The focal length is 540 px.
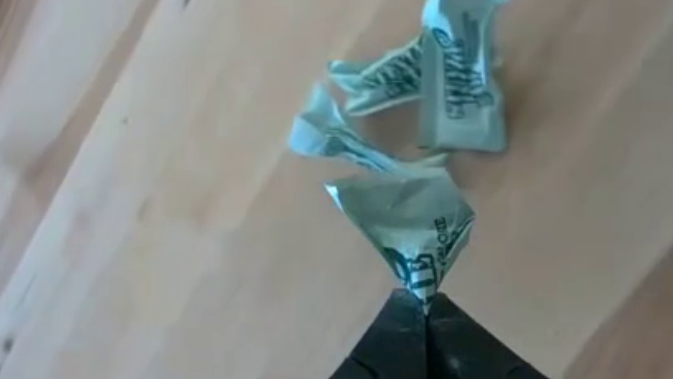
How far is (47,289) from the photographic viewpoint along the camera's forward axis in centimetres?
26.8

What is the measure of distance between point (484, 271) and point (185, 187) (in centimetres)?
13.2

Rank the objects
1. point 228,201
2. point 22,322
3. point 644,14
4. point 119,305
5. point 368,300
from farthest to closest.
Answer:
point 22,322, point 119,305, point 228,201, point 368,300, point 644,14

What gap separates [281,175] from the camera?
0.22 m

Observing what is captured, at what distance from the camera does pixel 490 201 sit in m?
0.19

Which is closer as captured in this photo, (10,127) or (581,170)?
(581,170)

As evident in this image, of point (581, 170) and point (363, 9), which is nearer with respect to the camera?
point (581, 170)

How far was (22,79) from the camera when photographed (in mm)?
273

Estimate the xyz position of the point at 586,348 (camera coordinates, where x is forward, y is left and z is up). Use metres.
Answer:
(0.177, -0.088, -0.056)

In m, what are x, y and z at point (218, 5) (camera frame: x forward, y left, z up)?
(0.233, 0.049, 0.076)

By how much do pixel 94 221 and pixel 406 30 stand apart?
0.546 ft

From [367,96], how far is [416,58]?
2.2 centimetres

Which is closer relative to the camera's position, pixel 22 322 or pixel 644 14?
pixel 644 14

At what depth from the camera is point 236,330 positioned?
0.23 metres

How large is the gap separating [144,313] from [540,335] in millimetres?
172

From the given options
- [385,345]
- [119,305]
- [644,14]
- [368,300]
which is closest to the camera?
[385,345]

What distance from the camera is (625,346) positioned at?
0.17 meters

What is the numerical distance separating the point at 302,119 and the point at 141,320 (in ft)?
0.41

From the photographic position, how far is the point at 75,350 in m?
0.26

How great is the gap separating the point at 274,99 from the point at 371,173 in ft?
0.17

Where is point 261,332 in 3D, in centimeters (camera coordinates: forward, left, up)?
(22.4, 3.1, -6.0)

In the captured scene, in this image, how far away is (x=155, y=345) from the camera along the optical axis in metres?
0.24

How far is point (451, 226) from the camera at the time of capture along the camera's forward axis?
10.6 cm
